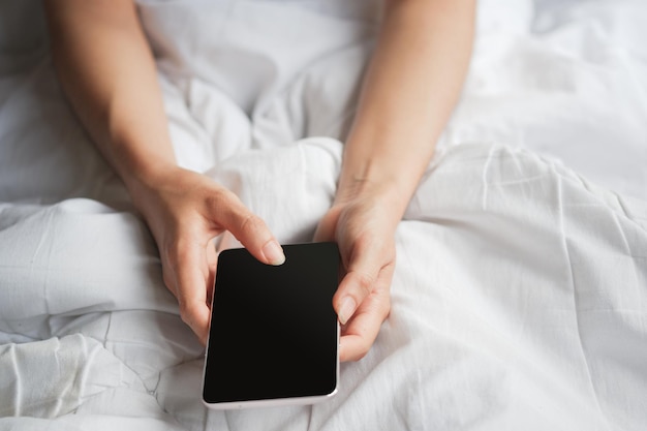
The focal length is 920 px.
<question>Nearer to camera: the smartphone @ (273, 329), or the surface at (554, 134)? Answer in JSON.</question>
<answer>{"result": "smartphone @ (273, 329)"}</answer>
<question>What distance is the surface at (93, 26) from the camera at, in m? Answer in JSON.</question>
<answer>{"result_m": 0.696}</answer>
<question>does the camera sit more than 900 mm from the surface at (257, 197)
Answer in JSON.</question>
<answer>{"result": false}</answer>
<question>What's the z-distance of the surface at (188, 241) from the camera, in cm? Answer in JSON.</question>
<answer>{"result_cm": 55.0}</answer>
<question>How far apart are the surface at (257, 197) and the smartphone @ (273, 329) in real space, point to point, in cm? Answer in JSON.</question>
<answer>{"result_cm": 9.9}</answer>
